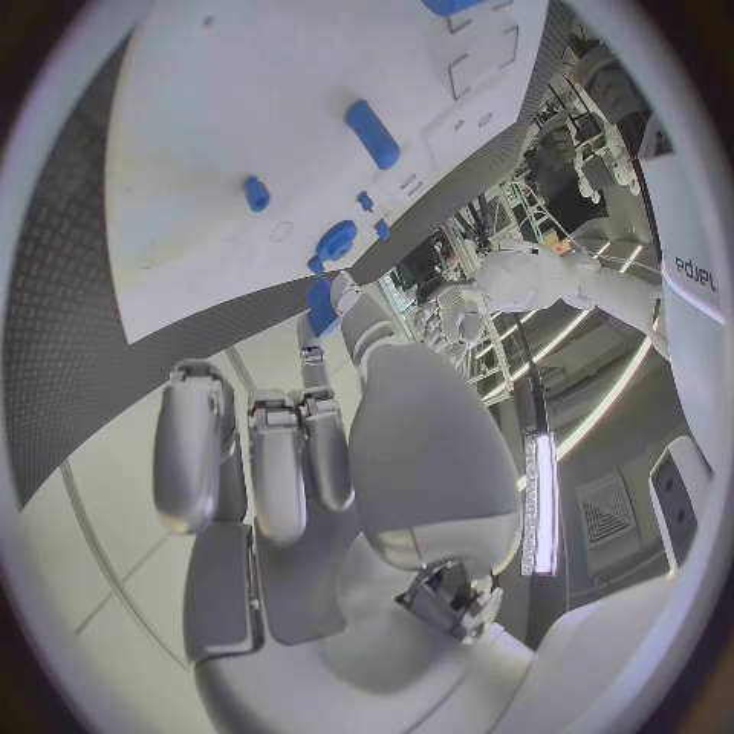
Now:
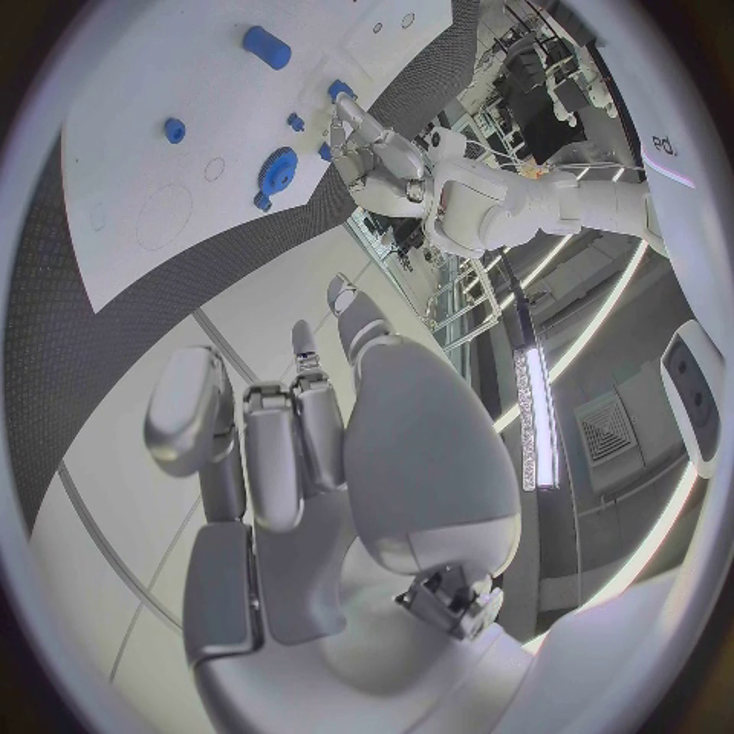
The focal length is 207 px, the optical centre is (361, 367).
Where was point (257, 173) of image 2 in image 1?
[318, 240]
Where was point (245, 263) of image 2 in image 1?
[284, 313]
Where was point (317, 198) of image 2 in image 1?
[360, 262]
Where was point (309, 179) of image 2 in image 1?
[359, 248]
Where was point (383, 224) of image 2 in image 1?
[408, 280]
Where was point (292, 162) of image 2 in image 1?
[352, 236]
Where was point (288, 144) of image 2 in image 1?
[352, 218]
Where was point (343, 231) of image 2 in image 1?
[370, 284]
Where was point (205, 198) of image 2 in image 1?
[266, 256]
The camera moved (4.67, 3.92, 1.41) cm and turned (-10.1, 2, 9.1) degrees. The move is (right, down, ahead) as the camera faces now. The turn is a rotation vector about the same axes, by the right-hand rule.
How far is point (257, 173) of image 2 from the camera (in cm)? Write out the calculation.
Match in image 1: (318, 240)
Lens distortion: too large to triangulate
Estimated depth ≈ 20.2 cm
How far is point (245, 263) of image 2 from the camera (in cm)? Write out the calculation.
Match in image 1: (284, 313)
Lens distortion: too large to triangulate
Estimated depth ≈ 36.7 cm
